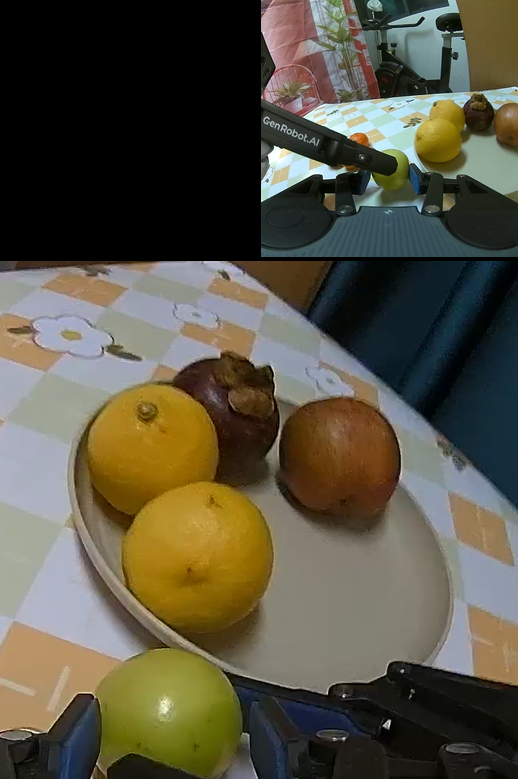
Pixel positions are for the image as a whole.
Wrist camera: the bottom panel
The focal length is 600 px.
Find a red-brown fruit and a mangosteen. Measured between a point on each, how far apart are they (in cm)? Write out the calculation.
Red-brown fruit: at (341, 455), depth ≈ 26.2 cm
Mangosteen: at (234, 411), depth ≈ 25.1 cm
Difference in the image plane ≈ 5.3 cm
Depth difference = 26.2 - 25.1 = 1.1 cm
Straight-line distance = √(difference in the image plane² + depth difference²) = √(5.3² + 1.1²) = 5.4 cm
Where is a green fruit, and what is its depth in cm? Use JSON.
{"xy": [170, 719], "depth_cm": 14.9}
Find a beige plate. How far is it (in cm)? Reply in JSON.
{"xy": [345, 602], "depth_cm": 26.2}
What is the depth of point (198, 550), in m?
0.19
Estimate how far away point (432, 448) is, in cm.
40.8
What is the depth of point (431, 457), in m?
0.40
